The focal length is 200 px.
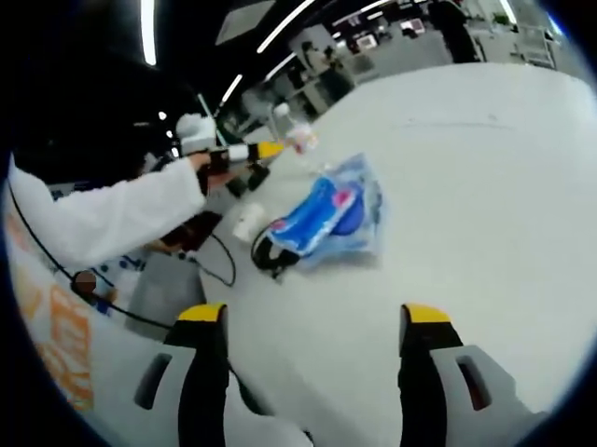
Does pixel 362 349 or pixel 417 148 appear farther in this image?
pixel 417 148

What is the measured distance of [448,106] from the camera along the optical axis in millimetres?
319

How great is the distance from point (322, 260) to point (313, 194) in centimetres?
10.4

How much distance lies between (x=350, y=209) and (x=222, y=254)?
35.9 cm

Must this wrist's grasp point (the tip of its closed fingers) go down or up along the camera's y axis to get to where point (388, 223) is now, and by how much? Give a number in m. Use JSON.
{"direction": "up", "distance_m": 0.049}

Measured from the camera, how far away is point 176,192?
259mm

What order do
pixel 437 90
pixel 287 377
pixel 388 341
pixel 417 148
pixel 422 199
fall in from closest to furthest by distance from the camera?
pixel 388 341, pixel 287 377, pixel 422 199, pixel 417 148, pixel 437 90

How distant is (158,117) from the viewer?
2.833 metres

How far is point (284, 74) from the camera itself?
3.727 metres

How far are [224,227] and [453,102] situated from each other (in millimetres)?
741

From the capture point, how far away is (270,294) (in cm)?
28.2

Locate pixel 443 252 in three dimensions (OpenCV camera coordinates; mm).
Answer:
(142, 36, 172)

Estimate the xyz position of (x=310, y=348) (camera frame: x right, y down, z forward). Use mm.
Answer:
(2, 148, 189)

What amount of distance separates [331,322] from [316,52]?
3.822m

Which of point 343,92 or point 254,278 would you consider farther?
point 343,92

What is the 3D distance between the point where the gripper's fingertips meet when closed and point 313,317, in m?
0.109

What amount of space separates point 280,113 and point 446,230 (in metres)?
0.356

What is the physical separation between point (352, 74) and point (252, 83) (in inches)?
114.59

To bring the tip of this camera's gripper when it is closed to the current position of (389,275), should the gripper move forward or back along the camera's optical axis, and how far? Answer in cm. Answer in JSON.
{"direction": "forward", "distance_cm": 7.0}

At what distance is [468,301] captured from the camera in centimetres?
12.4

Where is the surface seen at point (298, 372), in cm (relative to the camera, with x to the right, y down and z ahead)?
(-1.1, 17.3, 17.3)

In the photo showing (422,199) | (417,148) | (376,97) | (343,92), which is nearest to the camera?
(422,199)

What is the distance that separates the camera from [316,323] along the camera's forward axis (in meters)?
0.208

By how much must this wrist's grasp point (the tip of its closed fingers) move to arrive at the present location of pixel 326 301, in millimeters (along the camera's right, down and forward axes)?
(9, 44, 95)

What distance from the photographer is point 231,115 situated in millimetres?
4269

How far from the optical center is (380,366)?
136mm

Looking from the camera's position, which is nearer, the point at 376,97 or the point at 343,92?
the point at 376,97
